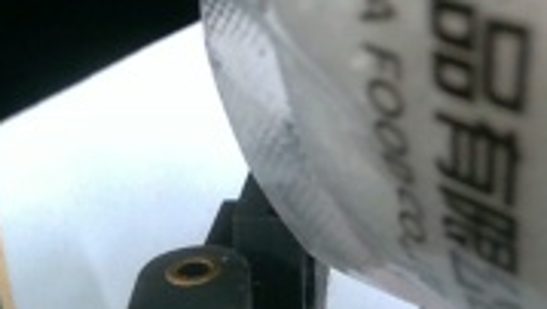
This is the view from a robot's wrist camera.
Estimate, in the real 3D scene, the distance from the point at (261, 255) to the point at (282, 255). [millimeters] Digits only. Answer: 3
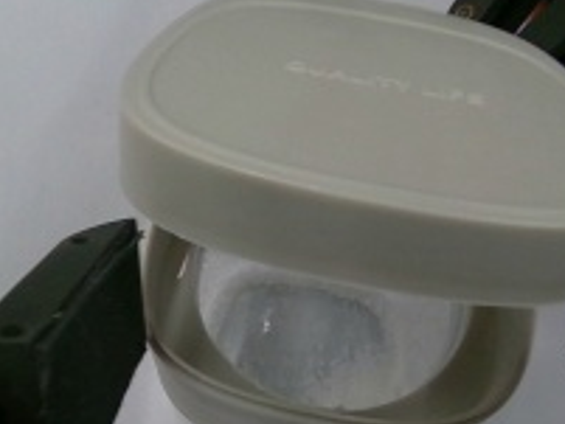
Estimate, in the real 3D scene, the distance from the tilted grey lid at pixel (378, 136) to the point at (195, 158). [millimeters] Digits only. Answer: 23
